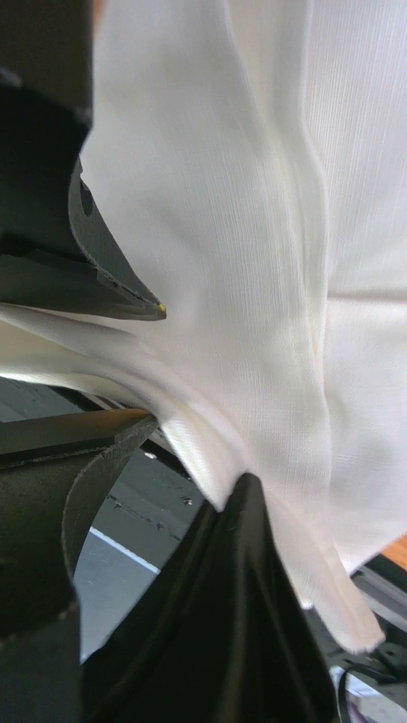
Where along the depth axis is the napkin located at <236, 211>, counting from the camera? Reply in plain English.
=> It's 138 mm away.
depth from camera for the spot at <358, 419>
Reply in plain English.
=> It's about 171 mm away.
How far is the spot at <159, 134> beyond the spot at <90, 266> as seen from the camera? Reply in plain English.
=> About 56 mm further away.
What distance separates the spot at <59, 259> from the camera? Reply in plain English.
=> Maybe 66 mm.
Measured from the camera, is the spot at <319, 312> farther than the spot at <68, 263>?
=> yes
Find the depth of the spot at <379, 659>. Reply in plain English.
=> Around 267 mm.
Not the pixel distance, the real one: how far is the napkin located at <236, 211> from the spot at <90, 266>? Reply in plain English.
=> approx 81 mm
